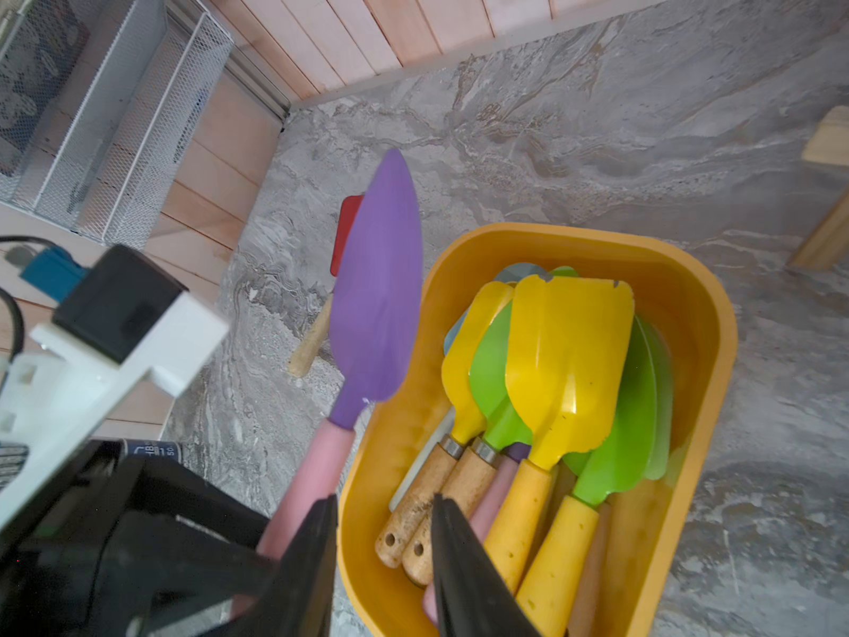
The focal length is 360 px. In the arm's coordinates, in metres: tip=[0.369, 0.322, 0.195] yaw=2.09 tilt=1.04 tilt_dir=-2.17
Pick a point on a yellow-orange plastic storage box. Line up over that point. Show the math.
Yellow-orange plastic storage box: at (681, 299)
Going straight down, the gripper lands at: (534, 504)
Error right in the image ≈ 0.088 m
Error up in the image ≈ 0.093 m
Image right, in the arm's axes = (cos(yaw), sin(yaw)) = (cos(2.09), sin(2.09)) = (-0.496, 0.868)
Image up, in the arm's axes = (-sin(yaw), cos(yaw)) = (-0.868, -0.496)
Move = error right × image right + error up × image up = 0.088 × (-0.496, 0.868) + 0.093 × (-0.868, -0.496) = (-0.124, 0.030) m
Goal = tip + move = (0.369, 0.322) + (-0.124, 0.030) = (0.245, 0.352) m
Length of the move = √((-0.124)² + 0.030²) = 0.128 m
Lined up to begin with (within 0.02 m)? 0.128 ≥ 0.02, so no
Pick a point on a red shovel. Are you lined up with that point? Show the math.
Red shovel: at (299, 363)
Going straight down, the gripper lands at: (534, 504)
Error right in the image ≈ -0.210 m
Error up in the image ≈ 0.110 m
Image right, in the arm's axes = (cos(yaw), sin(yaw)) = (cos(2.09), sin(2.09)) = (-0.496, 0.868)
Image up, in the arm's axes = (-sin(yaw), cos(yaw)) = (-0.868, -0.496)
Move = error right × image right + error up × image up = -0.210 × (-0.496, 0.868) + 0.110 × (-0.868, -0.496) = (0.009, -0.237) m
Goal = tip + move = (0.369, 0.322) + (0.009, -0.237) = (0.378, 0.085) m
Length of the move = √(0.009² + (-0.237)²) = 0.237 m
Lined up (within 0.02 m)? 0.237 ≥ 0.02, so no
